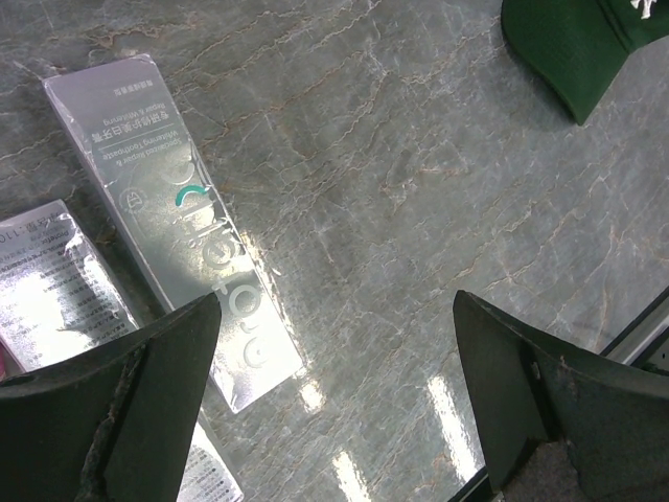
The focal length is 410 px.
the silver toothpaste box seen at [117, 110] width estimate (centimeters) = 4
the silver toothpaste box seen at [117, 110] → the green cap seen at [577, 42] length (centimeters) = 35
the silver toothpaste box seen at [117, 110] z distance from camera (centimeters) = 17
